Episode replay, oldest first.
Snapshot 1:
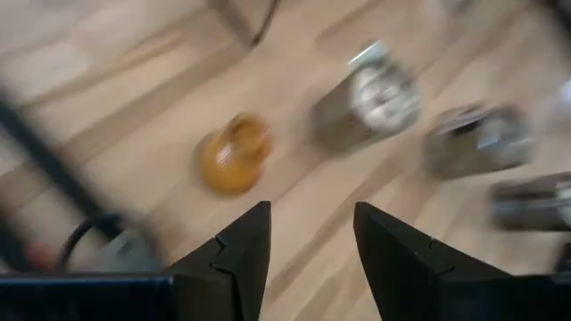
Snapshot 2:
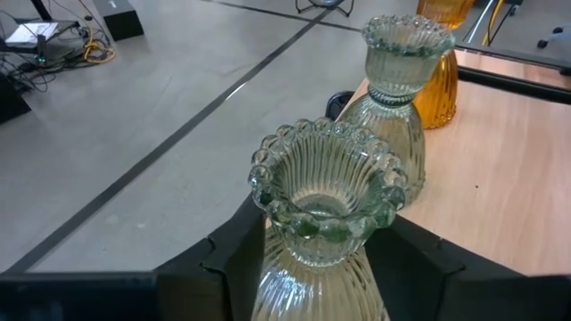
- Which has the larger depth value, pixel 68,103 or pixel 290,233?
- Pixel 68,103
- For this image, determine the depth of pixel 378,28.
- 0.135 meters
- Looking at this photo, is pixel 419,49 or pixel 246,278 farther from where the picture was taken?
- Pixel 419,49
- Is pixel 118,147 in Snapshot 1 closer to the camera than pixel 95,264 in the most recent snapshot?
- Yes
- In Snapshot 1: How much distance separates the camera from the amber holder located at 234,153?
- 0.228 meters
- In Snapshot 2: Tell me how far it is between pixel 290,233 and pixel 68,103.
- 2.379 meters
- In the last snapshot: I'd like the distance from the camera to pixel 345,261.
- 0.107 meters
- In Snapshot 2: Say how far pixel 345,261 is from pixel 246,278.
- 0.045 meters
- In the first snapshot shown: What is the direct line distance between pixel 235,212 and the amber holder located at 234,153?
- 0.053 meters
